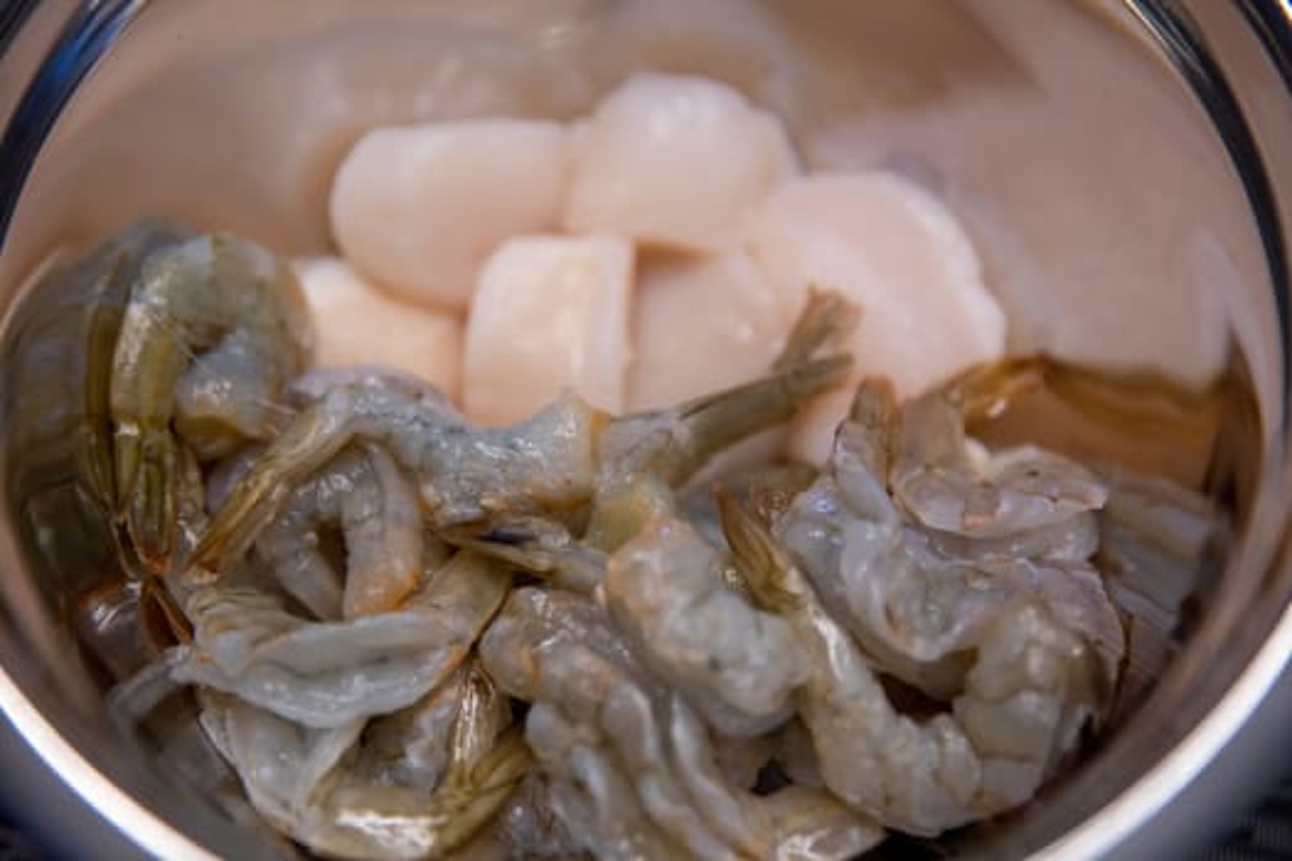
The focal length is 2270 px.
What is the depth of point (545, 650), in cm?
28.9
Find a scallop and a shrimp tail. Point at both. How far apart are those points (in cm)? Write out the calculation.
Scallop: pixel (882, 281), depth ≈ 37.0 cm
Shrimp tail: pixel (756, 554), depth ≈ 29.4 cm
Gap in the image plane ≈ 4.7 cm
Depth gap = 37.0 − 29.4 = 7.6 cm
Straight-line distance = √(gap in the image plane² + depth gap²) = √(4.7² + 7.6²) = 8.9 cm
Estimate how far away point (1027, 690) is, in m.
0.281
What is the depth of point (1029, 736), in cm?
28.1
